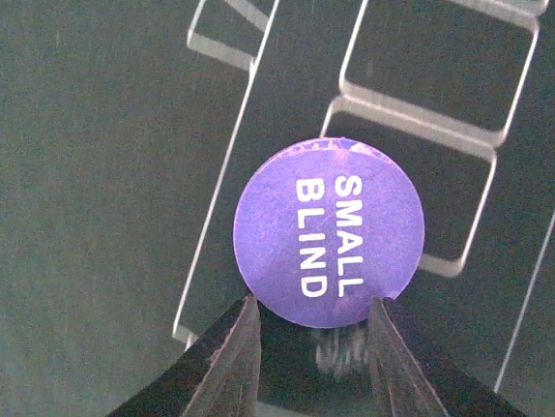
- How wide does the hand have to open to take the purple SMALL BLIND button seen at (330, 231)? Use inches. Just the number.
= 1.8
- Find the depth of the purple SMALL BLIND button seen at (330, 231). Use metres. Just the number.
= 0.088
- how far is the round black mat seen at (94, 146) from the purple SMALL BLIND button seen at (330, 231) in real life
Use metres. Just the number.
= 0.061
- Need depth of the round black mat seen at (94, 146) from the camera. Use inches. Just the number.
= 3.6
